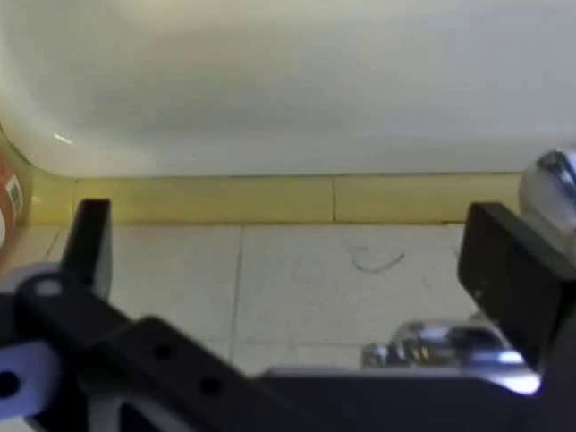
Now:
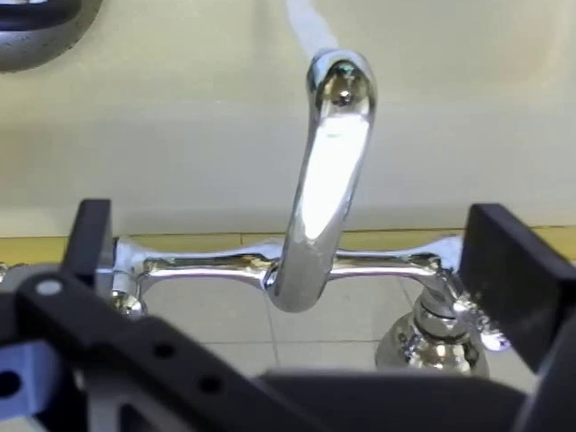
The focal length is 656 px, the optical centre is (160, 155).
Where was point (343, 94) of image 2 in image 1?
out of view
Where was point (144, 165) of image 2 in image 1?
[436, 69]
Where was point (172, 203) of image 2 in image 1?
[506, 120]
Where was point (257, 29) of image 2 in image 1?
out of view
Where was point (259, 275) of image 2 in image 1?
out of view
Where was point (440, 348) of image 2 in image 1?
out of view
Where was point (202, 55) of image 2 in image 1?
out of view
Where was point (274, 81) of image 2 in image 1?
out of view
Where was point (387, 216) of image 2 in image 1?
out of view
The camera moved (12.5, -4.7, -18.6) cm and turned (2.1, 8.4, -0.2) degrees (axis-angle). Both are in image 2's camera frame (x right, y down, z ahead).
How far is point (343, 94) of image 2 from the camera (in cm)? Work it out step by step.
Match in image 1: out of view, so can't triangulate
Depth ~ 28.0 cm
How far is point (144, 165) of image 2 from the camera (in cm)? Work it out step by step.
Match in image 1: (436, 69)
Lens distortion: small
Corrected for the turn = (436, 69) rotated by (-2.1, -8.4, 0.2) degrees = (328, 98)
Shift in x = 328 - 144 = 184 px
Pixels from centre = 328 - 160 = 168 px
Depth = (focal length * move right - pixels from centre * move ahead) / shift = (656 * 12.5 - 168 * (-18.6)) / 184 = (8200 - (-3124.8)) / 184 = 11324.8 / 184 = 61.5 cm
